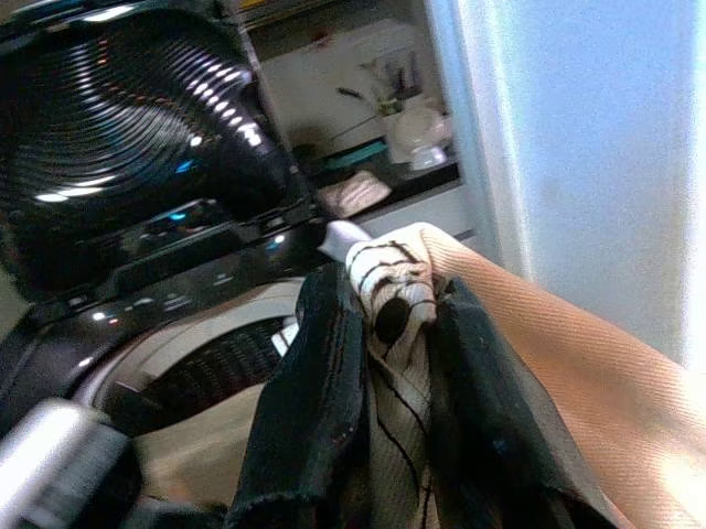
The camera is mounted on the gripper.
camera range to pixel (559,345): 9.6 cm
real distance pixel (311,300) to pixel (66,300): 69.5 cm
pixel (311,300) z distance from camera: 8.2 cm
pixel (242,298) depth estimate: 67.9 cm
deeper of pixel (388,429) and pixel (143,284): pixel (143,284)
